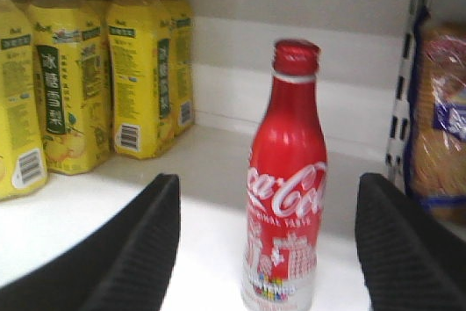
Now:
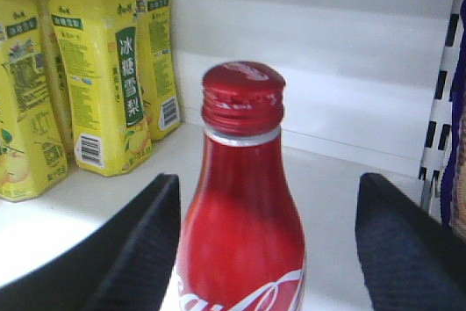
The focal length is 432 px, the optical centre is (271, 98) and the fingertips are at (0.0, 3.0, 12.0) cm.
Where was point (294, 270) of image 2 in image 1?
[323, 161]
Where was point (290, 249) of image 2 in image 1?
[321, 149]
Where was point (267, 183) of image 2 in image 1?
[308, 107]
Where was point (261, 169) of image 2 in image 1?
[305, 98]
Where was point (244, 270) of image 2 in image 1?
[296, 157]
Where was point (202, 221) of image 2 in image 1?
[270, 130]
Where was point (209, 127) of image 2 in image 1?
[278, 71]
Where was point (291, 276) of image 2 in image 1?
[321, 164]
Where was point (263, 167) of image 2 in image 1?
[307, 97]
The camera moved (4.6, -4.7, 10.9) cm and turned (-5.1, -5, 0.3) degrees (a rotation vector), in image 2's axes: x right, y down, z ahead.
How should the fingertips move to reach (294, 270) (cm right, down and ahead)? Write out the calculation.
In image 1: (323, 161)
Lens distortion: small
With the camera's turn undone = (323, 161) rotated by (5.1, 5, -0.3) degrees = (361, 122)
Disparity in y = 122 - 270 = -148 px
Pixels from centre = 122 - 98 = 24 px
Depth = (focal length * move down - pixels from centre * move ahead) / disparity = (432 * (-4.7) - 24 * 10.9) / (-148) = (-2030.4 - 261.6) / (-148) = -2292 / (-148) = 15.5 cm
Right of the camera = (x - centre x) * depth / focal length = (294 - 271) * 15.5 / 432 = 0.8 cm
Down from the camera = (y - centre y) * depth / focal length = (270 - 98) * 15.5 / 432 = 6.2 cm
From the fingertips = (right, down, depth) - fingertips = (0.8, 6.2, 15.5) - (0.0, 3.0, 12.0) = (0.8, 3.2, 3.5) cm
Between the fingers? no
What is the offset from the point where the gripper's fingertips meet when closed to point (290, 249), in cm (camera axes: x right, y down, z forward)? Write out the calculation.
In image 1: (321, 149)
Lens distortion: small
With the camera's turn undone = (321, 149) rotated by (5.1, 5, -0.3) degrees = (359, 110)
Disparity in y = 110 - 249 = -139 px
Pixels from centre = 110 - 98 = 12 px
Depth = (focal length * move down - pixels from centre * move ahead) / disparity = (432 * (-4.7) - 12 * 10.9) / (-139) = (-2030.4 - 130.8) / (-139) = -2161.2 / (-139) = 15.5 cm
Right of the camera = (x - centre x) * depth / focal length = (290 - 271) * 15.5 / 432 = 0.7 cm
Down from the camera = (y - centre y) * depth / focal length = (249 - 98) * 15.5 / 432 = 5.4 cm
From the fingertips = (right, down, depth) - fingertips = (0.7, 5.4, 15.5) - (0.0, 3.0, 12.0) = (0.7, 2.4, 3.5) cm
Between the fingers? no
